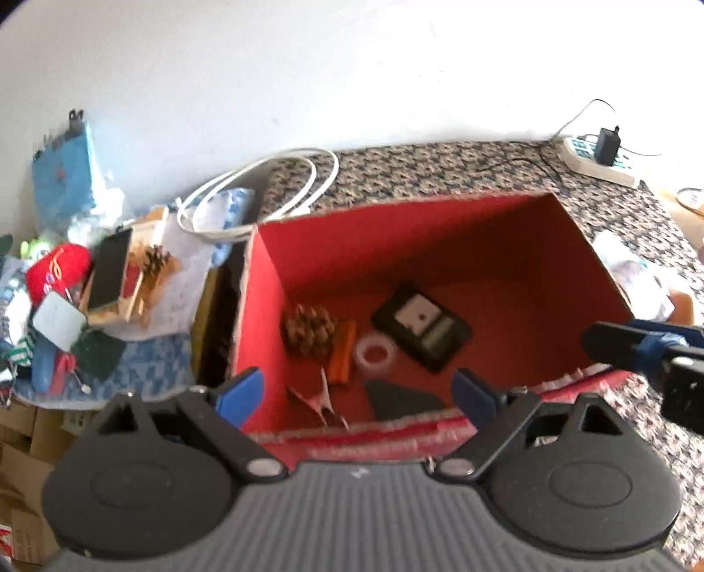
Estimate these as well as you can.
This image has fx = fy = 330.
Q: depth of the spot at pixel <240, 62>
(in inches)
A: 17.1 inches.
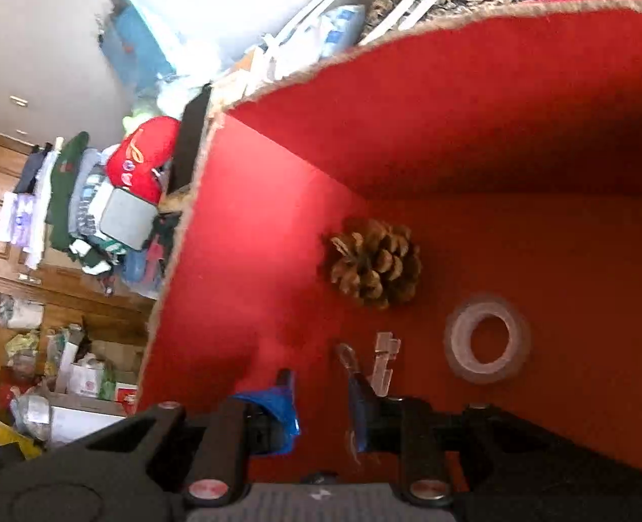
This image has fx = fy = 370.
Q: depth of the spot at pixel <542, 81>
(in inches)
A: 3.9 inches.
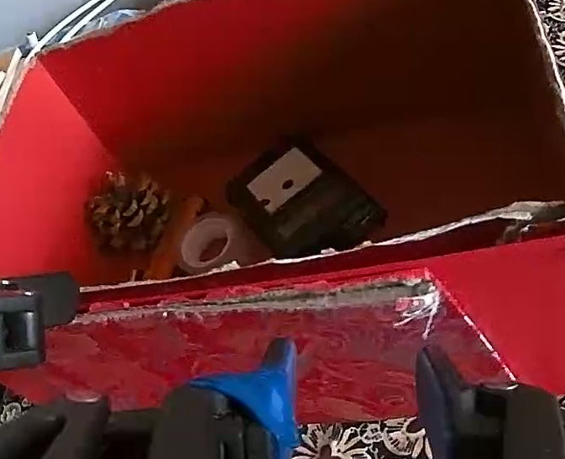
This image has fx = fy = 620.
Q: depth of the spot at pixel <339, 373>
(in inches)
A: 9.4 inches.
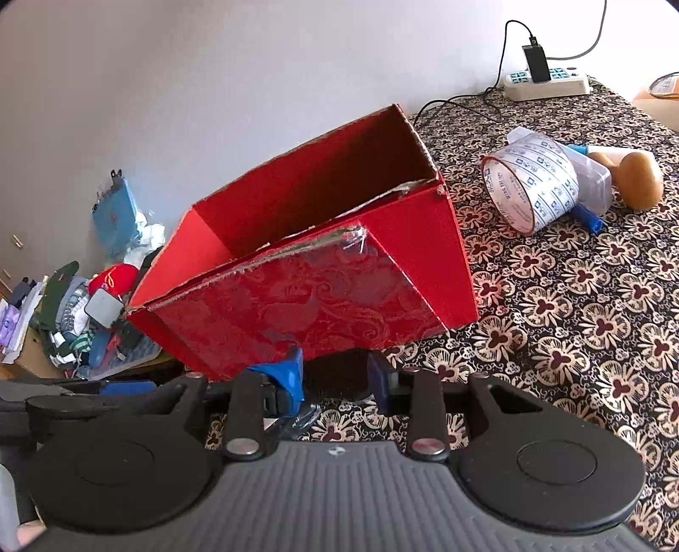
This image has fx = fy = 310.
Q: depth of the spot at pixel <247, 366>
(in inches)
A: 11.4 inches.
